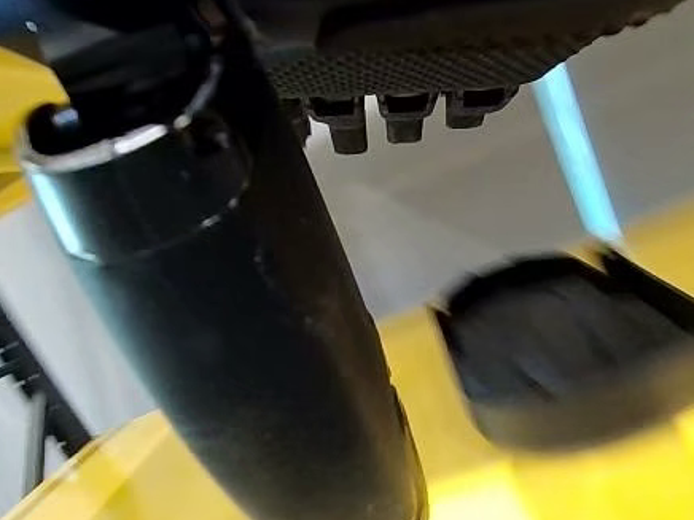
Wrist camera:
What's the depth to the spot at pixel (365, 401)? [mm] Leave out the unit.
87

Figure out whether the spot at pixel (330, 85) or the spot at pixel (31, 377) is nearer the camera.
spot at pixel (330, 85)

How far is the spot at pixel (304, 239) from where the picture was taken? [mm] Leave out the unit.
72

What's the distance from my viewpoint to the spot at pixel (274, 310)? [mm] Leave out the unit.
75

